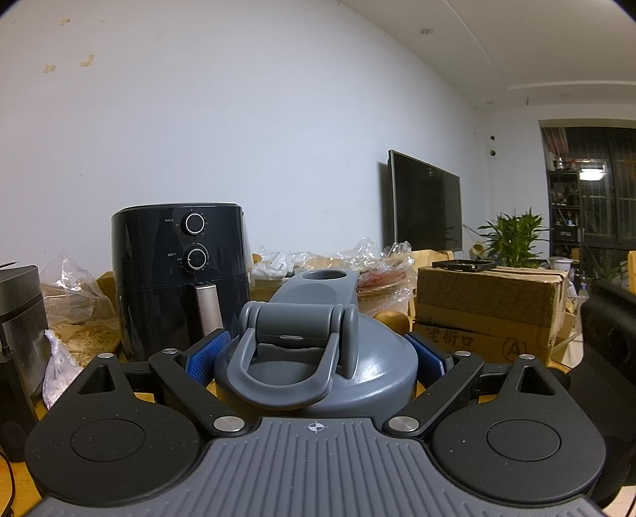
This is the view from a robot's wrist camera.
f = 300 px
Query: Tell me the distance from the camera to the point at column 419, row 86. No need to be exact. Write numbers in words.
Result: one thousand seven hundred fifty-nine millimetres
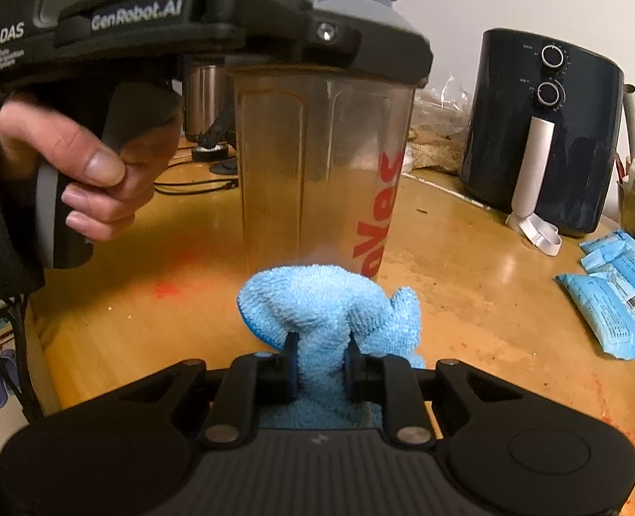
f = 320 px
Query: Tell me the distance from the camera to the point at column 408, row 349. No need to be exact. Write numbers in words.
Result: one hundred twenty-eight millimetres
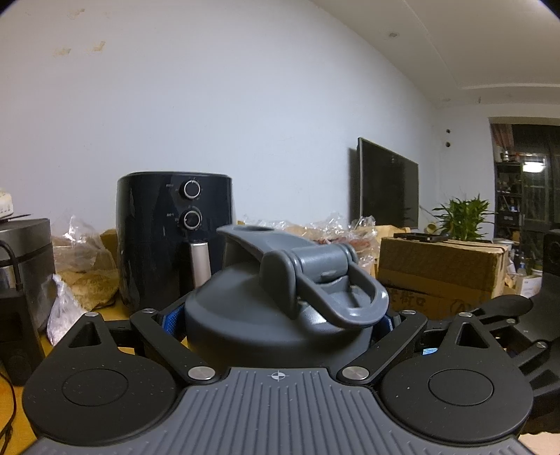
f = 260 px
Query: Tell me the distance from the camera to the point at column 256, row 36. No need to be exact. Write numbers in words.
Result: one thousand eight millimetres
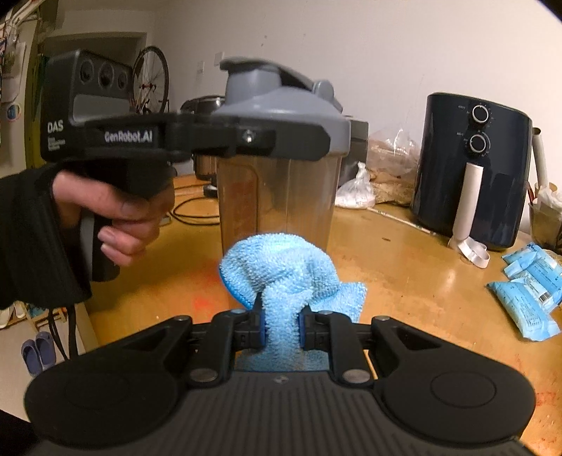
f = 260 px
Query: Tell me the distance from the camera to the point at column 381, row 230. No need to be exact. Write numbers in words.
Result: four hundred sixty millimetres
